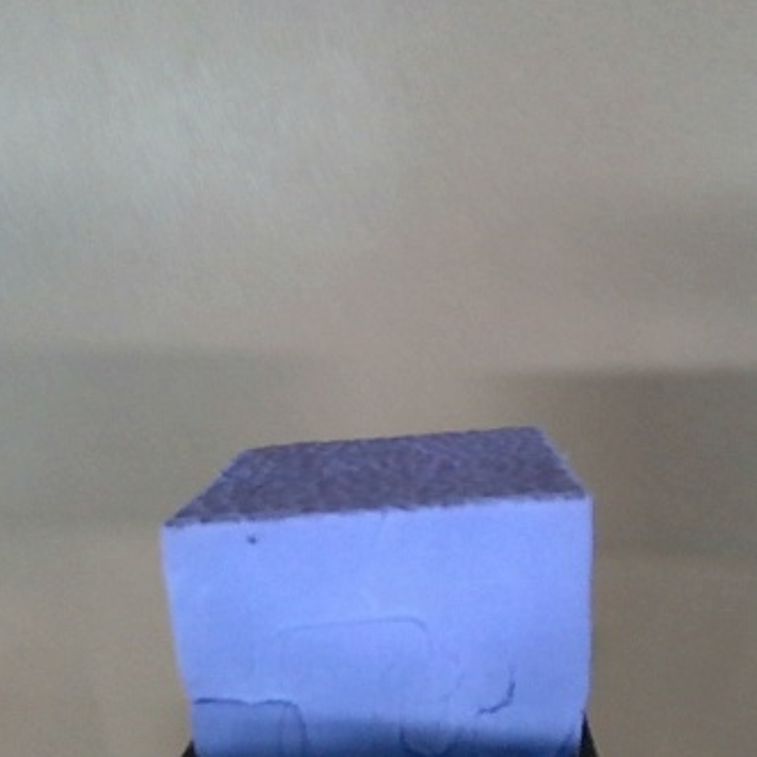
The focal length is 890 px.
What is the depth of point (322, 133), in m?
0.293
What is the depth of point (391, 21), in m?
0.282
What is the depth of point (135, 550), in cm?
34.1
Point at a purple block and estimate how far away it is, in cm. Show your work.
Position in the image: (379, 596)
Edges: (188, 690), (586, 662)
Size in the image = sqrt((586 - 188)^2 + (690 - 662)^2) = 399 px
Physical size ≈ 5.6 cm
Distance = focal length * physical size / size in the image = 890 * 5.6 / 399 = 12.5 cm
